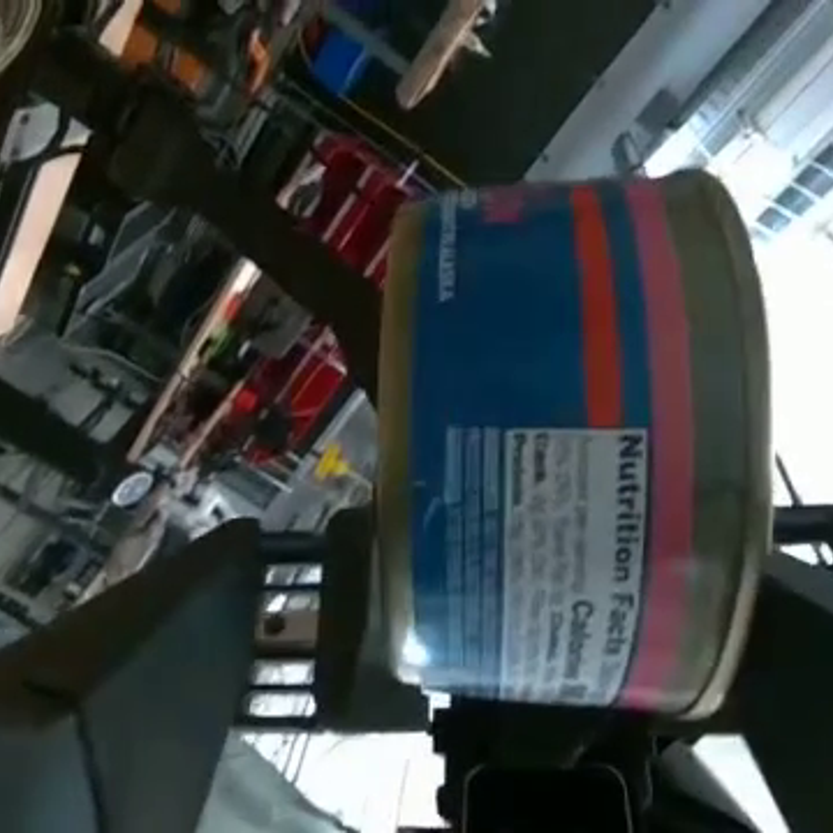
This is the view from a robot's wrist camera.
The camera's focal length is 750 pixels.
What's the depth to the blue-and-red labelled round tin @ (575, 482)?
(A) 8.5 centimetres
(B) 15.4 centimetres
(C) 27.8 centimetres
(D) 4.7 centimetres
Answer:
(A)
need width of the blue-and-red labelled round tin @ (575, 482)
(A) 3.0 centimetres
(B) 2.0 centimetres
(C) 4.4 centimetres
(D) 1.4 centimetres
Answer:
(C)
